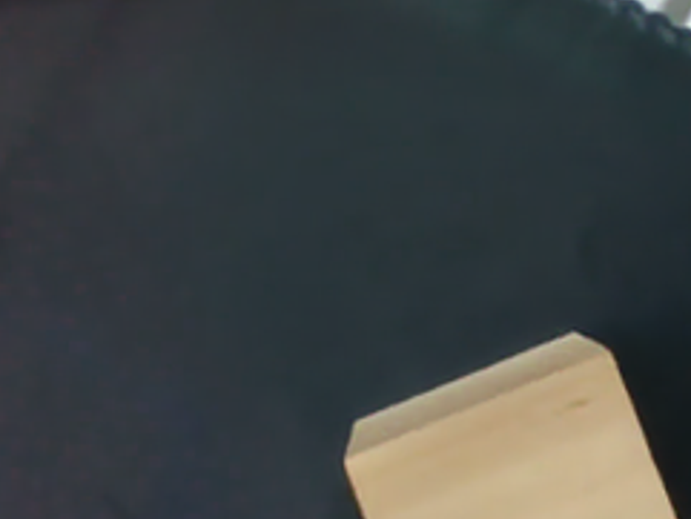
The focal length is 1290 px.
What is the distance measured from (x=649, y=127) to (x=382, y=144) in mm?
69

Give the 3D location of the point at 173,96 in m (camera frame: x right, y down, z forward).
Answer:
(-0.042, -0.041, 0.331)

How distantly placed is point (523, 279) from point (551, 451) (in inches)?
2.60

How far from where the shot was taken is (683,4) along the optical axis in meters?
0.327

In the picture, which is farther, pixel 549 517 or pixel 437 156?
pixel 437 156

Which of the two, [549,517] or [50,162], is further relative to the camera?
[50,162]

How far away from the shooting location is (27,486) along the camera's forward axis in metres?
0.334

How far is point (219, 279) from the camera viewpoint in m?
0.331

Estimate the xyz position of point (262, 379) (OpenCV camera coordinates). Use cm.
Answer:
(-2.0, 3.0, 33.1)

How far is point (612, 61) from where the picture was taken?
1.067 ft

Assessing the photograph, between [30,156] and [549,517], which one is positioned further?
[30,156]

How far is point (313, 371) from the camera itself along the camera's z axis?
330mm

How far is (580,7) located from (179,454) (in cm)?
15.0

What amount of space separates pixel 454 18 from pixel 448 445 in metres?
0.114

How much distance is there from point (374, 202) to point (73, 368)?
0.273 ft

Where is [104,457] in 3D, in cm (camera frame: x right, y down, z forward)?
(-5.8, 4.8, 33.3)

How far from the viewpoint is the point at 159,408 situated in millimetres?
332

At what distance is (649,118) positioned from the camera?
1.066ft

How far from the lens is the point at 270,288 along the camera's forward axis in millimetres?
330

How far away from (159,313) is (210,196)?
0.031 meters

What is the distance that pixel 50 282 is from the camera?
333 mm
